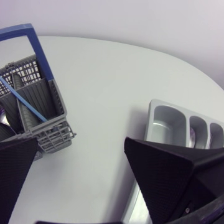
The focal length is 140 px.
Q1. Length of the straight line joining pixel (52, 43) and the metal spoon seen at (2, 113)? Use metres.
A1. 0.367 meters

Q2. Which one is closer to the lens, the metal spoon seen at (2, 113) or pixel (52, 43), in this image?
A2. the metal spoon seen at (2, 113)

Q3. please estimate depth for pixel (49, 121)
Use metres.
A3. 0.155 meters

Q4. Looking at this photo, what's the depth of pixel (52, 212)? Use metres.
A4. 0.188 meters

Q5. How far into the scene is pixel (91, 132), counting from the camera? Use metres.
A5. 0.282 meters

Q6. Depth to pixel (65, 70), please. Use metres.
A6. 0.362 meters

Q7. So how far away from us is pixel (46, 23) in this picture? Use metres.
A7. 0.425 meters

